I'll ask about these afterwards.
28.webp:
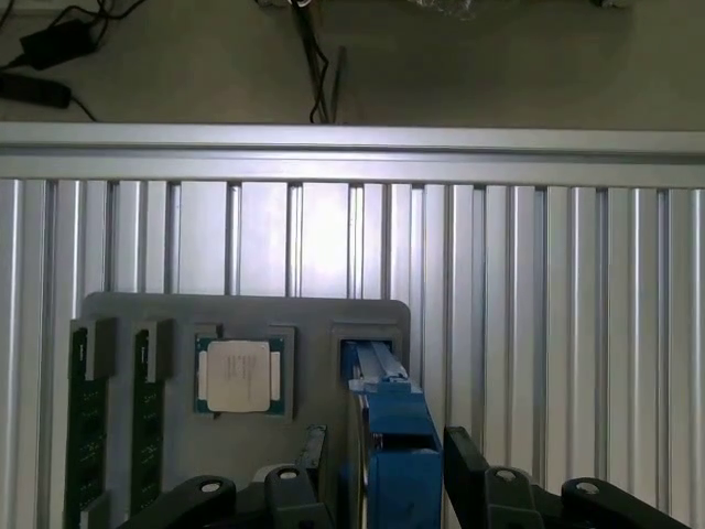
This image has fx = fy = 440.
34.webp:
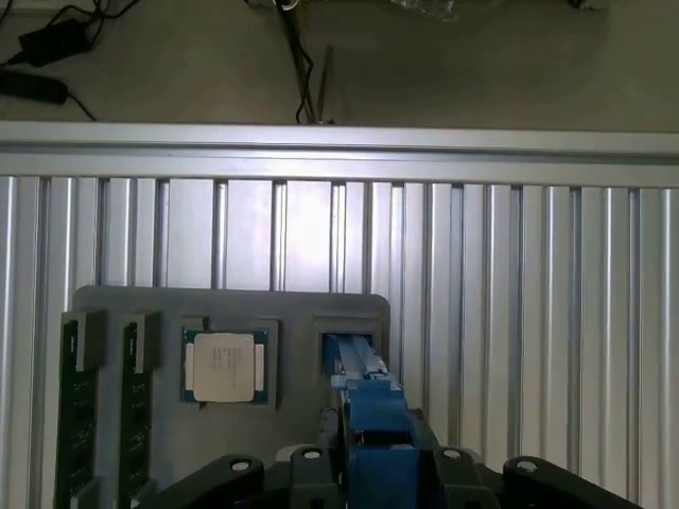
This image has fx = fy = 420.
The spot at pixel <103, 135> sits 0.276 meters from the camera.
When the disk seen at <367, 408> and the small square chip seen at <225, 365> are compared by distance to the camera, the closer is the disk.
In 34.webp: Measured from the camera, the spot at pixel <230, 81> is 1.124 meters away.
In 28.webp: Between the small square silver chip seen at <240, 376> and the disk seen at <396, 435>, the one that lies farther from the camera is the small square silver chip.
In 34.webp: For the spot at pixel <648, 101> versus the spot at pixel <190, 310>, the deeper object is the spot at pixel <648, 101>.
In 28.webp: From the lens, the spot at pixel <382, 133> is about 0.279 meters away.
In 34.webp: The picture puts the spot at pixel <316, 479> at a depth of 0.085 meters.
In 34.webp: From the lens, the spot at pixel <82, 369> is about 0.244 meters away.
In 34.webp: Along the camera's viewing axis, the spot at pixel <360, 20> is 1.127 meters out.
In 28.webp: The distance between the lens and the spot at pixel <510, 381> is 0.276 meters.
